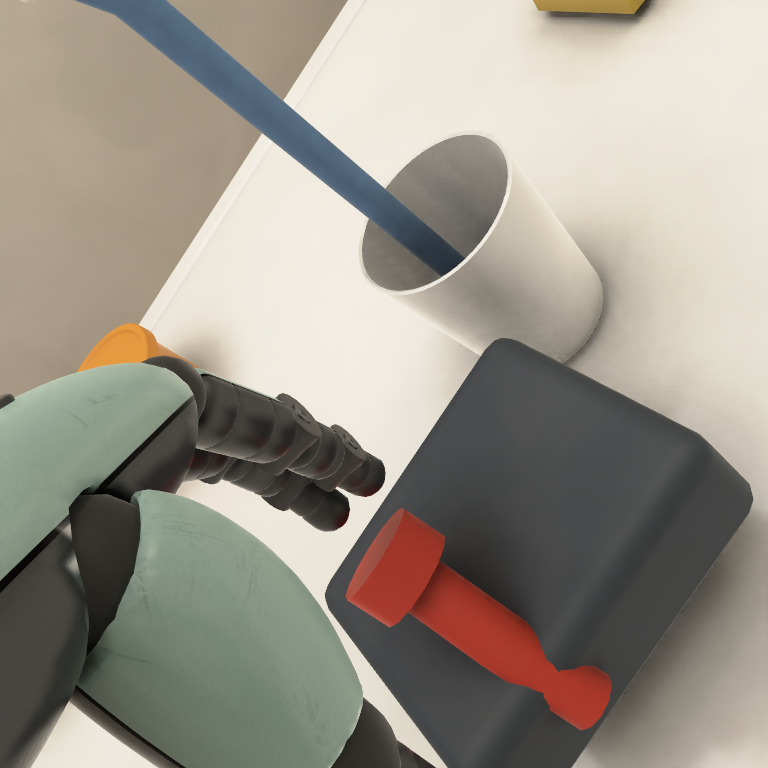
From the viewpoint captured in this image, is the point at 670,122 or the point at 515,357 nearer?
the point at 515,357

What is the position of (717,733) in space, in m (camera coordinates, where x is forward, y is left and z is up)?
(0.209, -0.100, -0.104)

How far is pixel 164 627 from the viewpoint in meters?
0.071

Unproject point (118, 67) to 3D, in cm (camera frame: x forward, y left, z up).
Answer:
(185.3, 70.3, 83.7)

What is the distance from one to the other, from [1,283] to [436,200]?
6.371ft

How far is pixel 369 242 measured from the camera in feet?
0.927

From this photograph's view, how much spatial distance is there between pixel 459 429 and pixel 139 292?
2070 millimetres

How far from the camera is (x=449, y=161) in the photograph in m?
0.280

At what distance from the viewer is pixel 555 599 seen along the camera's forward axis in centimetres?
17.9

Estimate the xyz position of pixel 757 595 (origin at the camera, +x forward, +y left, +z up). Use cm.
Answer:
(21.7, -11.6, -6.5)

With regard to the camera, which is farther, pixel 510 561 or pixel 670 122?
pixel 670 122

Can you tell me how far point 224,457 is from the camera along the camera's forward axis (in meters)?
0.158

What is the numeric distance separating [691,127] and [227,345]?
1.030ft

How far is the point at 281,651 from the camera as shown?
3.01 inches

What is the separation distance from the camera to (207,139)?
2.051 m

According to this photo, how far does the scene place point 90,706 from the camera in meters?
0.072

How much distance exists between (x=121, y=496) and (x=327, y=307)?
0.347m

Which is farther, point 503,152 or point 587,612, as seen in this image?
point 503,152

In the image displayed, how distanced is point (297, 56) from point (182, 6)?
1.174 ft

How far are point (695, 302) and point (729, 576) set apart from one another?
0.341 feet

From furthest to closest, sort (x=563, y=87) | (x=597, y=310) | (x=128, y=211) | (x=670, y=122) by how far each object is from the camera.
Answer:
1. (x=128, y=211)
2. (x=563, y=87)
3. (x=670, y=122)
4. (x=597, y=310)

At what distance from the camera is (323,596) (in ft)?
1.096

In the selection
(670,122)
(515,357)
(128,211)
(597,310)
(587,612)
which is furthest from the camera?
(128,211)
